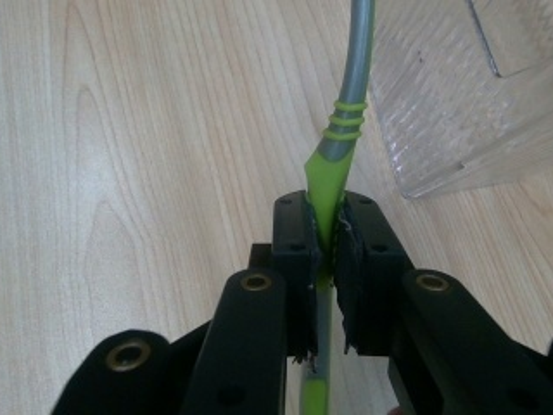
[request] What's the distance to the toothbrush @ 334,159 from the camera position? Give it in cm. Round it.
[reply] 9cm.
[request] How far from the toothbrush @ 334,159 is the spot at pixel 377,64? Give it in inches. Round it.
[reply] 5in.
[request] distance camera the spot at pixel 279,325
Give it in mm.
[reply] 61mm.
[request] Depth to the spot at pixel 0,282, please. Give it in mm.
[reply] 161mm.
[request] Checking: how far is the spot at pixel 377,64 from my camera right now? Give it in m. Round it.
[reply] 0.19m.
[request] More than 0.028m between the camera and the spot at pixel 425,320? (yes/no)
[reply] Yes.
